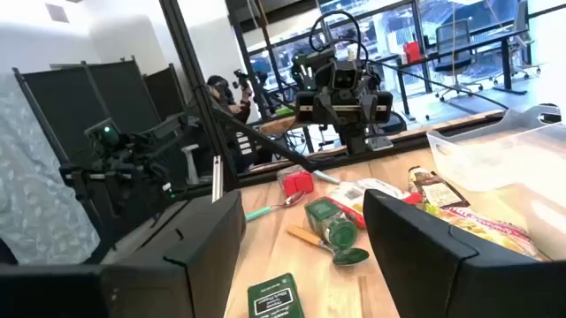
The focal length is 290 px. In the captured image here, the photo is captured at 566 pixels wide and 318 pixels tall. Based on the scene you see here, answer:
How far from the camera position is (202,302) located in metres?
0.067

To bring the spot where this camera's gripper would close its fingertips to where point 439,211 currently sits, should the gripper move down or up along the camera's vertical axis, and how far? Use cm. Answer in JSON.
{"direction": "down", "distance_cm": 4.5}

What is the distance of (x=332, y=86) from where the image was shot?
0.573m

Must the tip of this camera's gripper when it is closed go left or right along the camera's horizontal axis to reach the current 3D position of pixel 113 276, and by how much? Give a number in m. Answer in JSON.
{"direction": "left", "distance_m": 0.033}

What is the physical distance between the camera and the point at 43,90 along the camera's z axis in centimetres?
249.8

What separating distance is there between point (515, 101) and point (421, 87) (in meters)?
1.249

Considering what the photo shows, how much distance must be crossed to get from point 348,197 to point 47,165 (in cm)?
273.2

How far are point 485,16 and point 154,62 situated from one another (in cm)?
446.9

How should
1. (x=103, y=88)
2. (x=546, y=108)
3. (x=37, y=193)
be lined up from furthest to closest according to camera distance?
(x=103, y=88)
(x=37, y=193)
(x=546, y=108)

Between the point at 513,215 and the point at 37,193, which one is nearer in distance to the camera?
the point at 513,215

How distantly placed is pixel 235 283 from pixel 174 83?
11.044 ft

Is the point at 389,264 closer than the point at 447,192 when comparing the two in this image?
Yes

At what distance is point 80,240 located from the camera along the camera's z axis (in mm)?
2389

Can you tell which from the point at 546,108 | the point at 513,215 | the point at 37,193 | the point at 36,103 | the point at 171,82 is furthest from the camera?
the point at 171,82

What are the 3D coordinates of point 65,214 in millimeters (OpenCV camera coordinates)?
(-1778, 470, 2338)

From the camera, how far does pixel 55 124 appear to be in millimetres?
2509

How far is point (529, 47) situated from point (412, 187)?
16.112ft

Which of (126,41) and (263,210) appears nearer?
(263,210)

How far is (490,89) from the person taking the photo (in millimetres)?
4062

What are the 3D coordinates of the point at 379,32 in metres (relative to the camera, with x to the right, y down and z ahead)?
(1.462, -1.857, 4.254)

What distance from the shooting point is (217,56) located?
3.901 m

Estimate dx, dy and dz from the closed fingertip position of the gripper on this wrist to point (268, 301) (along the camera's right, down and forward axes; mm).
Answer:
(-25, 143, 210)

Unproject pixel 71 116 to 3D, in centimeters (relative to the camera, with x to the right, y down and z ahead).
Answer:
(-196.5, -38.2, 266.1)

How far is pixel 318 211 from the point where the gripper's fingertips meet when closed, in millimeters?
360

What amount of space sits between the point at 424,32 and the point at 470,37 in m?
0.630

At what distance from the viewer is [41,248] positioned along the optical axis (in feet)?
6.805

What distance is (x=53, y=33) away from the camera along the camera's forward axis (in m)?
2.963
